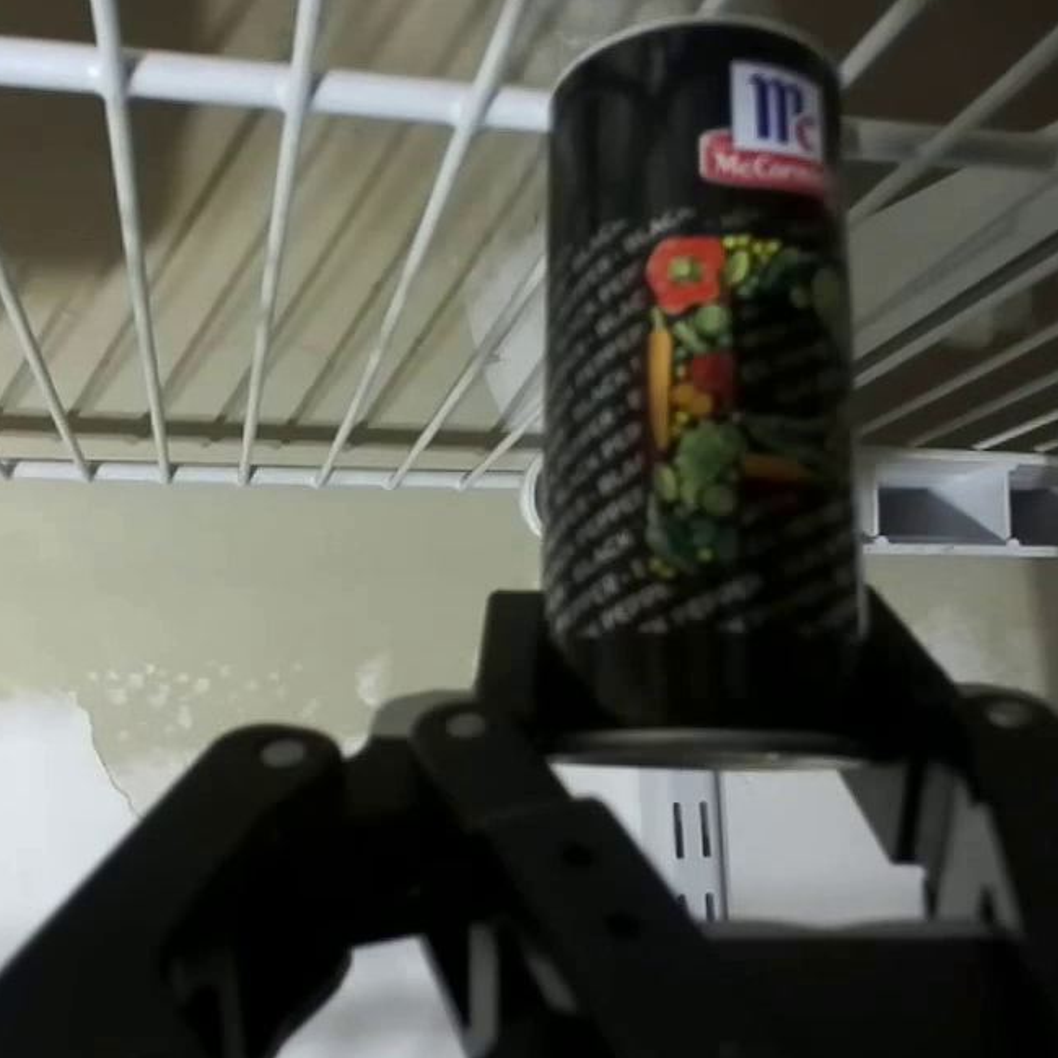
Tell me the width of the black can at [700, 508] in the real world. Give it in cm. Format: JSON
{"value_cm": 4}
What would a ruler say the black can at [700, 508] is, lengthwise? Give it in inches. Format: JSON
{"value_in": 4}
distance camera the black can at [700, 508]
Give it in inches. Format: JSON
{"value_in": 5}
